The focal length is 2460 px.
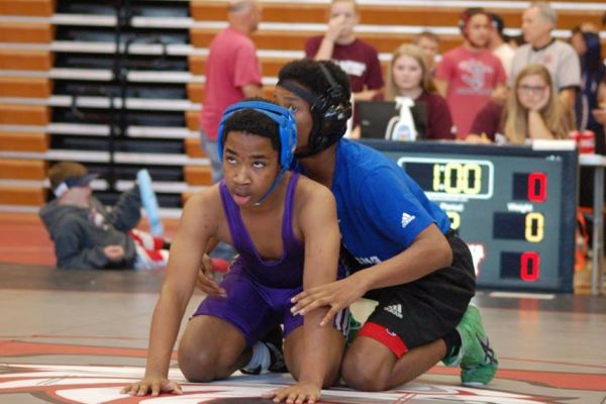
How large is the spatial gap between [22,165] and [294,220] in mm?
18502

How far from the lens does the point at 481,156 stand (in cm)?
1547

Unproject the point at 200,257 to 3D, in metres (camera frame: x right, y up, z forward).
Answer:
(-0.33, -0.18, 7.89)

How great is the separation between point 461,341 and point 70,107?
59.3ft

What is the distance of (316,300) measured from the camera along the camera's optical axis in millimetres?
7361

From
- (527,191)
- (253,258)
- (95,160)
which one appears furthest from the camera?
(95,160)

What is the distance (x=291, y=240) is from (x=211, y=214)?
0.92 feet

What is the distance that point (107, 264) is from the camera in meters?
17.0

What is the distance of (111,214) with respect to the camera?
17.6 m

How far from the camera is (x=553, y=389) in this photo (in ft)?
27.9

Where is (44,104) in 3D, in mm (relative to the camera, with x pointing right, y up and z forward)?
(-2757, 1041, 26293)

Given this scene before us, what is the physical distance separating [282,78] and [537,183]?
7556 millimetres

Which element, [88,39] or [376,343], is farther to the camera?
[88,39]

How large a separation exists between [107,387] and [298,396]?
807mm

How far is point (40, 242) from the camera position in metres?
21.1

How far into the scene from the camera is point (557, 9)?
81.1 ft

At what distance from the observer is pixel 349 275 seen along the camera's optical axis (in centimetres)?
844

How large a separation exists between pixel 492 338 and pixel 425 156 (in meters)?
4.14

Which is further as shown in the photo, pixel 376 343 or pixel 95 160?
pixel 95 160

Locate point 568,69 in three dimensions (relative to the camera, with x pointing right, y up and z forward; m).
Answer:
(2.03, 1.02, 18.85)

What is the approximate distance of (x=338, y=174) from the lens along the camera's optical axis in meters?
8.33

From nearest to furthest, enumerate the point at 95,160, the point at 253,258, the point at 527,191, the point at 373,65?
the point at 253,258
the point at 527,191
the point at 373,65
the point at 95,160

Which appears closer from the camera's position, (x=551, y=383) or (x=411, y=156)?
(x=551, y=383)
